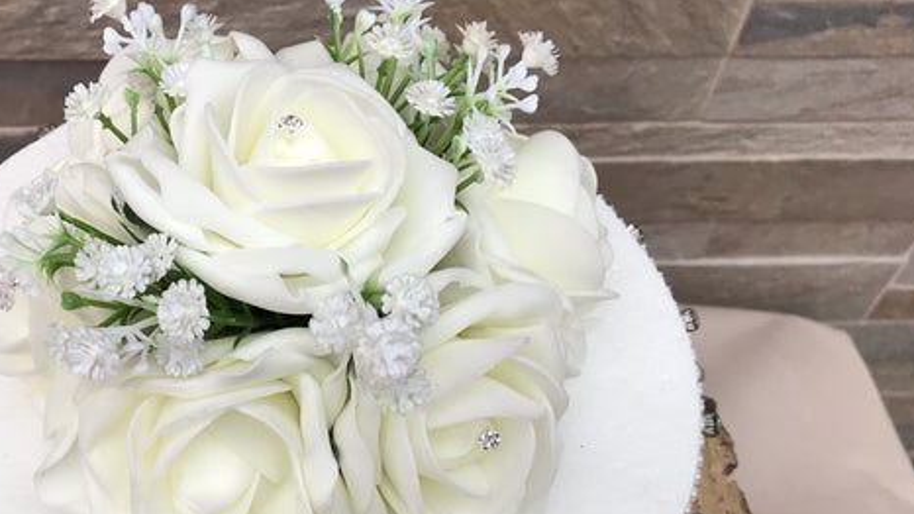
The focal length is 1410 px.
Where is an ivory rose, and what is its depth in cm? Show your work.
Position in the image: (289, 183)
Opposite edges: (112, 152), (461, 218)
Apparent span = √((461 − 112)² + (218 − 152)²) = 355 px
Actual span ≈ 7.7 cm
Depth = focal length × actual span ÷ apparent span = 1410 × 7.7 ÷ 355 = 30.6 cm
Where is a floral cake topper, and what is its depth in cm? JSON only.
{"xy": [304, 287], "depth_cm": 30.4}
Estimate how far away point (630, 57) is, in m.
0.495
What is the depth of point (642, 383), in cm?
38.2
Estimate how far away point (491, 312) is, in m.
0.309
